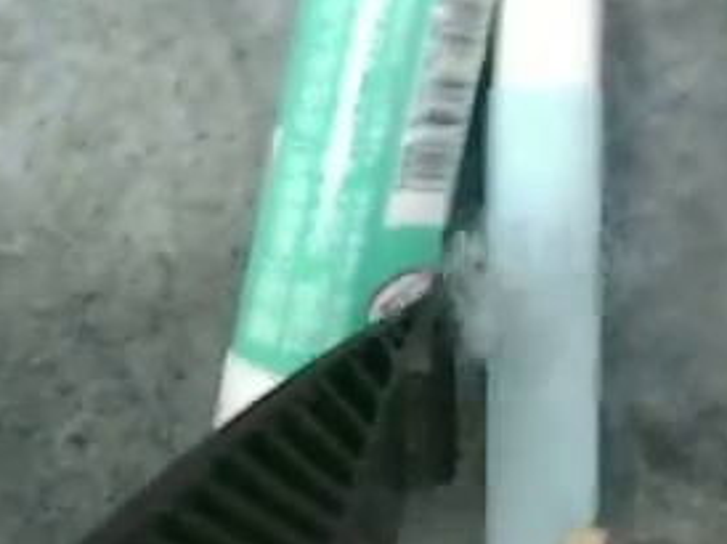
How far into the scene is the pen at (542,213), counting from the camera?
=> 12.5 cm
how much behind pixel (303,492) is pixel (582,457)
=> 2.4 cm
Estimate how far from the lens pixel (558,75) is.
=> 12.2 cm
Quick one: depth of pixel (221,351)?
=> 14.2 cm
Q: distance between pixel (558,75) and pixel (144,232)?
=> 5.0 cm
